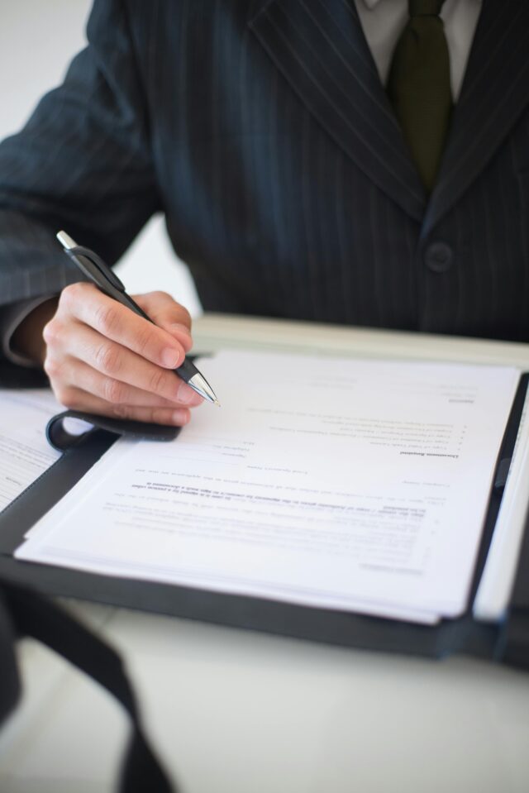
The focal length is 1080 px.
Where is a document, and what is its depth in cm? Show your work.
Pixel: (302, 488)
Opposite edges: (16, 554), (496, 459)
Apparent size = √((496 - 16)² + (554 - 459)²) = 489 px
Real size ≈ 25.0 cm
Depth = focal length · real size / apparent size = 1080 · 25.0 / 489 = 55.2 cm
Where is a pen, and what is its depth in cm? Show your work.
Pixel: (125, 299)
Opposite edges: (59, 231), (219, 405)
Apparent size = √((219 - 59)² + (405 - 231)²) = 236 px
Real size ≈ 13.8 cm
Depth = focal length · real size / apparent size = 1080 · 13.8 / 236 = 63.2 cm
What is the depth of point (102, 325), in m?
0.615
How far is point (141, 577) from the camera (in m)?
0.509
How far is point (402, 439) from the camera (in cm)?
58.6
